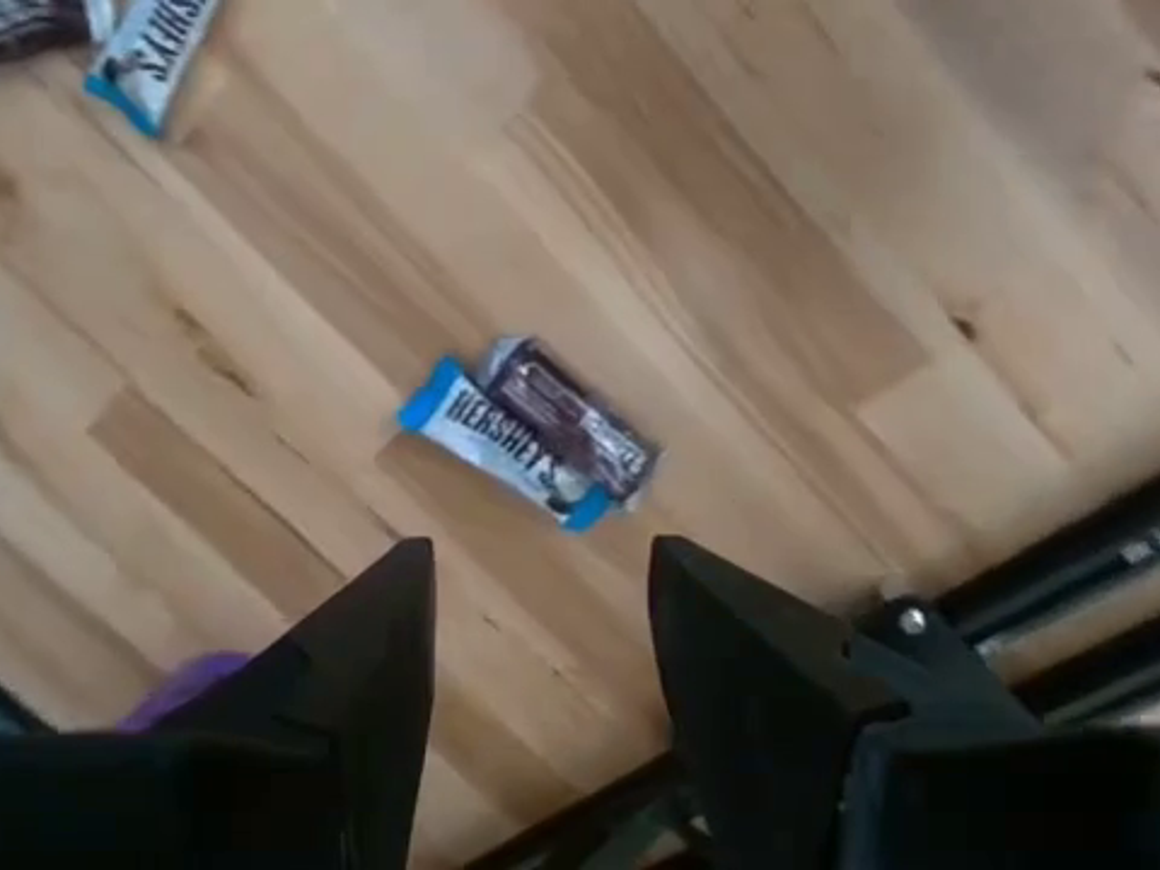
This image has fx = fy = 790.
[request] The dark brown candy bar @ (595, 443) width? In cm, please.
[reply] 2.5 centimeters
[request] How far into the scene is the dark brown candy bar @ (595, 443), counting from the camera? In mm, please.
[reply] 309 millimeters
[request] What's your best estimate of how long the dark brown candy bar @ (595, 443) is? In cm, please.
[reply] 8.0 centimeters
